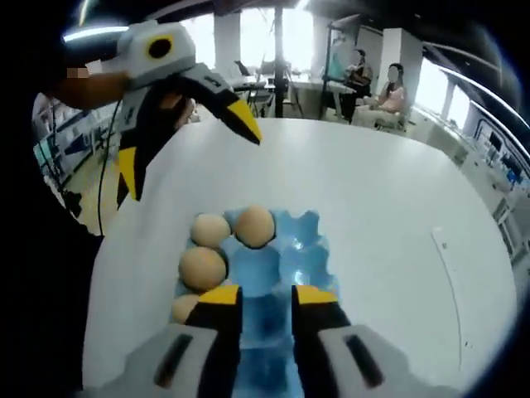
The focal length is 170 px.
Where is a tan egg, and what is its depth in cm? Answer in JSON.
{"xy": [254, 224], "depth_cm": 16.9}
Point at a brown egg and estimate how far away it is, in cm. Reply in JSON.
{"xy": [201, 267], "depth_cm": 12.8}
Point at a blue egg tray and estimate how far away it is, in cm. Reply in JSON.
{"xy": [293, 259], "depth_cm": 16.3}
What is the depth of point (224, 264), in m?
0.15
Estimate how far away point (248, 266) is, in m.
0.16
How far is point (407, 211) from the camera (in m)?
0.24
